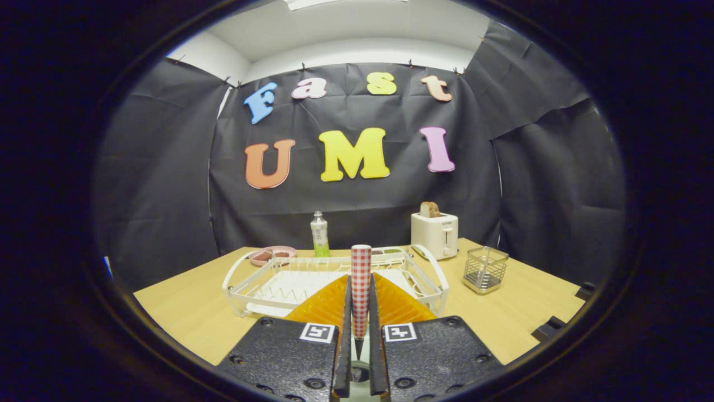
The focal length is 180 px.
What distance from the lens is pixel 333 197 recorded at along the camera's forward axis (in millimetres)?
887

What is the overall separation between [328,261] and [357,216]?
42.4cm

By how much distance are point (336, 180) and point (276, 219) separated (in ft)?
1.294

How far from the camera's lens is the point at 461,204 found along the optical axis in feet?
3.013

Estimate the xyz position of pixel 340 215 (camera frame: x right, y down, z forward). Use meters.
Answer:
(-0.107, 0.059, 0.888)

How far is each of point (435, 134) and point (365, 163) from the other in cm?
46.6

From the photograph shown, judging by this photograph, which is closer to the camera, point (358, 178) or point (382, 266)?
point (382, 266)

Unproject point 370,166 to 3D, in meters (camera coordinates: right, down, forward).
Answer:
(0.040, -0.226, 0.897)

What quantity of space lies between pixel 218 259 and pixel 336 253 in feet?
1.856

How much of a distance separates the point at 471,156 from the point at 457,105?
43.0 centimetres

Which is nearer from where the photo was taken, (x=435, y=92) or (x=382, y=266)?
(x=382, y=266)

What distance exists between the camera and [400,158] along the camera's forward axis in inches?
35.55

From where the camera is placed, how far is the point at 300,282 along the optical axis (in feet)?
1.396

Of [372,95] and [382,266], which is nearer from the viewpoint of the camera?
[382,266]

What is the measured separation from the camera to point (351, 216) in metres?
0.890

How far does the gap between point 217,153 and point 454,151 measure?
1480 millimetres

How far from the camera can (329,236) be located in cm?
88.6

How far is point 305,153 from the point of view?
0.873m

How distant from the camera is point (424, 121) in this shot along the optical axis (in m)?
0.903

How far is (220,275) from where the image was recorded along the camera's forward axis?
424 millimetres

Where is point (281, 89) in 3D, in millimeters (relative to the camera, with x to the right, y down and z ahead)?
(-538, -888, 850)
